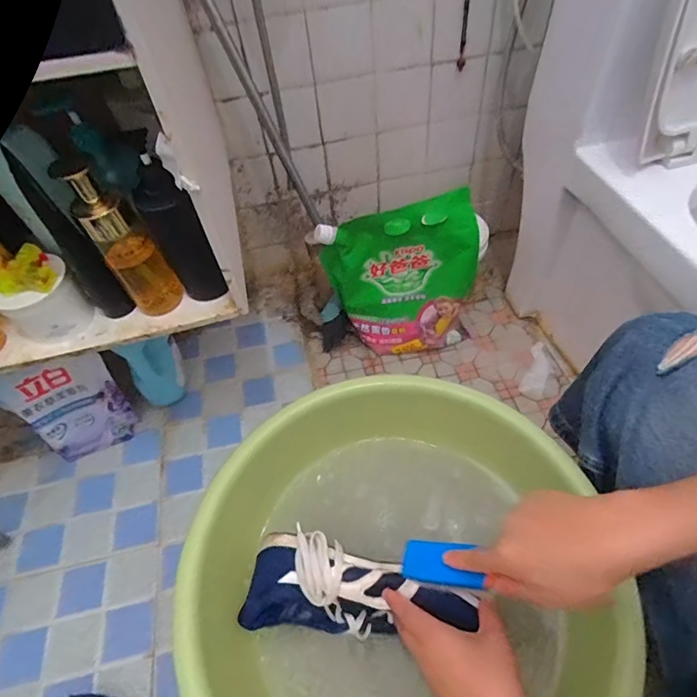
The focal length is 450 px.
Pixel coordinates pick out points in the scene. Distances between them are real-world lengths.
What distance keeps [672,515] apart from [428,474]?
0.288 meters

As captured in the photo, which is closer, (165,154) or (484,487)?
(165,154)

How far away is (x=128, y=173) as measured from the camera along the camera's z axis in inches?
20.51

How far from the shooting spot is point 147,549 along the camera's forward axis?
0.728 m

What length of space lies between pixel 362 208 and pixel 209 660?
89.2cm

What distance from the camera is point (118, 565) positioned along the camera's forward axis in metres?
0.718

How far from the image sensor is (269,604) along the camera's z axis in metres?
0.452

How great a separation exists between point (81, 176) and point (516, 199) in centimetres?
93.8

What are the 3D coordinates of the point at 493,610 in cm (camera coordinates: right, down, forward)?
(12.9, 23.3, 39.3)

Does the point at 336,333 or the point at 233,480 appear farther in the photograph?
the point at 336,333

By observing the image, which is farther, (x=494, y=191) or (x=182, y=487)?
(x=494, y=191)

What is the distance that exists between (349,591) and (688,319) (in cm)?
42.3

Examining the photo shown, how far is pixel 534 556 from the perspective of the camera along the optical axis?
31.8 cm

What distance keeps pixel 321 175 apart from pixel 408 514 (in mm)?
698

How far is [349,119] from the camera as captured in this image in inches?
33.67

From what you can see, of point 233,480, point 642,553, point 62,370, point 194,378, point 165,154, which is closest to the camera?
point 642,553

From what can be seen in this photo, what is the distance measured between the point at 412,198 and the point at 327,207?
0.703ft

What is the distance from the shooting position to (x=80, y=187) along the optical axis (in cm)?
45.6

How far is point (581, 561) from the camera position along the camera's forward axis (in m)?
0.306

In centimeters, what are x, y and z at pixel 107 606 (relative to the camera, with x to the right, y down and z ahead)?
(-36.7, 39.2, 68.3)

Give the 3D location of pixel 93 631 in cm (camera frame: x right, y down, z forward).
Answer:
(-37.7, 42.0, 66.5)

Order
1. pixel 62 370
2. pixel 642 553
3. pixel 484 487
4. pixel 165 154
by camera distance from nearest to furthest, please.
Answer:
pixel 642 553 < pixel 165 154 < pixel 484 487 < pixel 62 370

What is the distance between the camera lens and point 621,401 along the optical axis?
1.397ft
